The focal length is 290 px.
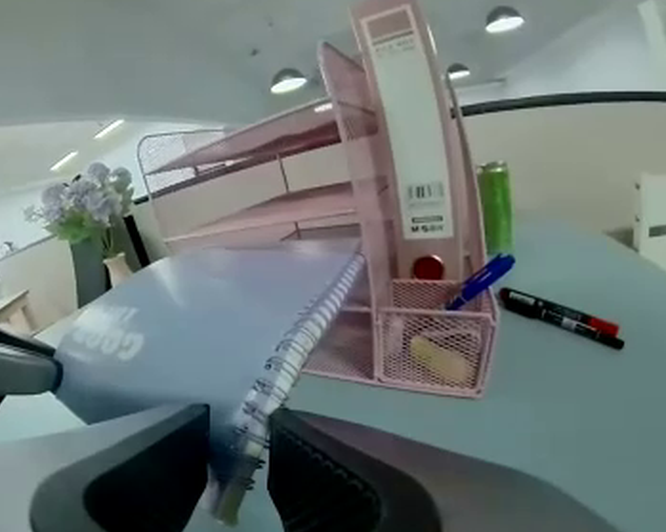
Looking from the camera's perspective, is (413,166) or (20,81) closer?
(413,166)

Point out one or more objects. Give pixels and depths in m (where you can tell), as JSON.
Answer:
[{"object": "spiral binding", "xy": [289, 346], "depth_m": 0.115}, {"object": "mesh pen cup", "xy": [428, 336]}, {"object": "organizer", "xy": [394, 203], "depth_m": 0.253}, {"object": "green bottle", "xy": [493, 203], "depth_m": 0.470}]

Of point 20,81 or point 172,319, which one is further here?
point 20,81

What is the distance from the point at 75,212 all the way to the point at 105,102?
312.6cm

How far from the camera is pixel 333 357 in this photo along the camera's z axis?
0.300 meters

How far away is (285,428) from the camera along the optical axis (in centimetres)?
8.4

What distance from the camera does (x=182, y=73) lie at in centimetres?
306.6

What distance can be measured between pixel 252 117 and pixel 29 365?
5906 millimetres

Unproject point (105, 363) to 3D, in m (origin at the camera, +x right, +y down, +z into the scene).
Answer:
(-0.117, 0.054, 0.115)

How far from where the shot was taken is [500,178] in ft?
1.495

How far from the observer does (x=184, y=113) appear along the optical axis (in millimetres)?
3337

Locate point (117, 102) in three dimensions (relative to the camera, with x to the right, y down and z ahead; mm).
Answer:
(-2236, -1877, 2285)

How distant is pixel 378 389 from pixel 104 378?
21.9cm

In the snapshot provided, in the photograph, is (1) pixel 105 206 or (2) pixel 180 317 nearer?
(2) pixel 180 317

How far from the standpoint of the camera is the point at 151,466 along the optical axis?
5.7cm

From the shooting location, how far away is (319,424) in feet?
0.283

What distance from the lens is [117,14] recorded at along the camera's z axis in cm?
188.1

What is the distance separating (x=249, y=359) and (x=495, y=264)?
201 mm
